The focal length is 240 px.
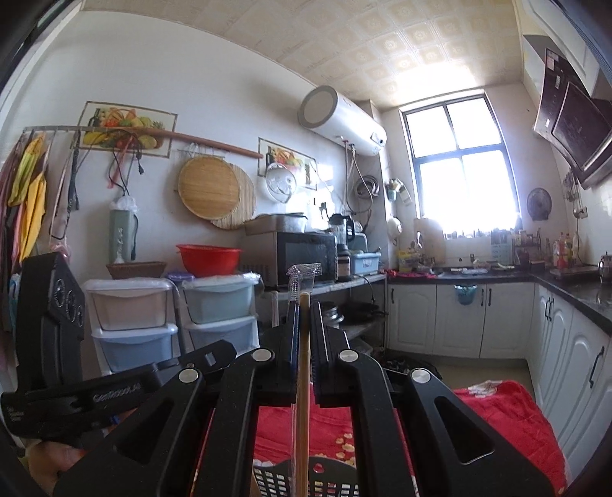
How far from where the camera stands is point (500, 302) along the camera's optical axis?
1.176 m

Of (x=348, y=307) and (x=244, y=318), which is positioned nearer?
(x=244, y=318)

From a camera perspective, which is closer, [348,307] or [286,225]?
[286,225]

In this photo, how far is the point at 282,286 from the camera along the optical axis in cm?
104.6

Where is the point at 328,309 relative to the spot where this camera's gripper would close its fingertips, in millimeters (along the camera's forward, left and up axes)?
(1178, -142, -294)

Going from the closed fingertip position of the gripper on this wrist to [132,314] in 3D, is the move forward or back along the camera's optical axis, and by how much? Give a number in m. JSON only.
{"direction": "forward", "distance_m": 0.494}

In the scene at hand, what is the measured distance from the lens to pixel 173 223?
1019 mm

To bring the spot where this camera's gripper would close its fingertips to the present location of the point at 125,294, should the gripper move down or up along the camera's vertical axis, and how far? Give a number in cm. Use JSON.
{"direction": "down", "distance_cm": 10.2}

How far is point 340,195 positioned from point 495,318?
1.645 metres

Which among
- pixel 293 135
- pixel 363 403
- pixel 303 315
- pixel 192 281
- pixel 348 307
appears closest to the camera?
pixel 363 403

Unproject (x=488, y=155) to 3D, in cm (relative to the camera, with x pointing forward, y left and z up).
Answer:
(165.6, -185.0, 96.2)

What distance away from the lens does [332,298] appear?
1.890 m

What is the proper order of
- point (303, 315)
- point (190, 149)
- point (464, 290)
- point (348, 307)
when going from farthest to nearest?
point (348, 307), point (464, 290), point (190, 149), point (303, 315)

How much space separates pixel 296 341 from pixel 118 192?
1.159 metres

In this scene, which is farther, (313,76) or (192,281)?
(313,76)

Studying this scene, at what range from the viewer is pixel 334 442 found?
12.71 inches

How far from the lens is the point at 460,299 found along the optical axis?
136.2cm

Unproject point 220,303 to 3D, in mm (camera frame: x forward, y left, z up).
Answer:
(835, 316, -196)

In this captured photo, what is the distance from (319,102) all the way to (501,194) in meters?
1.860

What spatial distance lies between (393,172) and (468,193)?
86.2cm

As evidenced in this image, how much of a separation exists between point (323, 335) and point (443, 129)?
2811mm

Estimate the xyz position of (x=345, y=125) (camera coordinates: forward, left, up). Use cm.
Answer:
(162.7, -32.7, 99.0)

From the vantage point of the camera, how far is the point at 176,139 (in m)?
1.020

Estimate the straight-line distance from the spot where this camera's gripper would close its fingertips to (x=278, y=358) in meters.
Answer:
0.052

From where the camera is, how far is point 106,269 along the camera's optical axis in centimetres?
76.4

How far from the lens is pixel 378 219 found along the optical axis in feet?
7.008

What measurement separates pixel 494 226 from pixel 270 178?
2.023m
